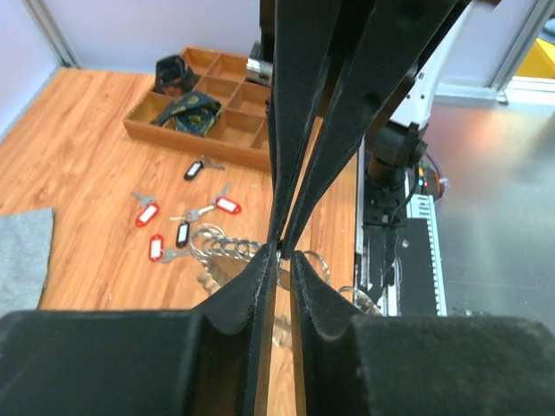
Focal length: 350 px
| proximity winner pixel column 260, row 75 vs pixel column 12, row 66 | Pixel column 260, row 75 |
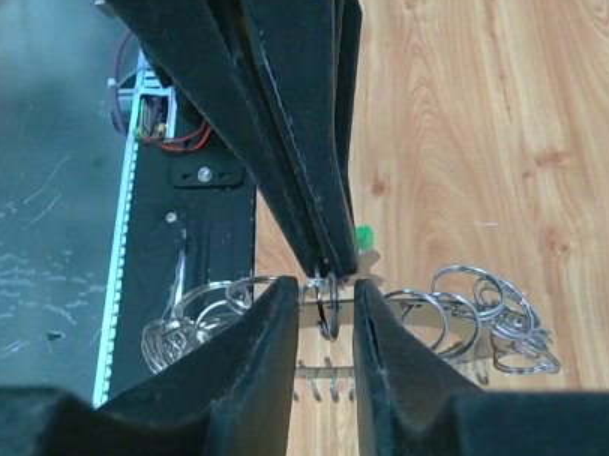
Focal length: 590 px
| proximity winner pixel column 80, row 143 vs pixel column 27, row 381 | Pixel column 27, row 381 |
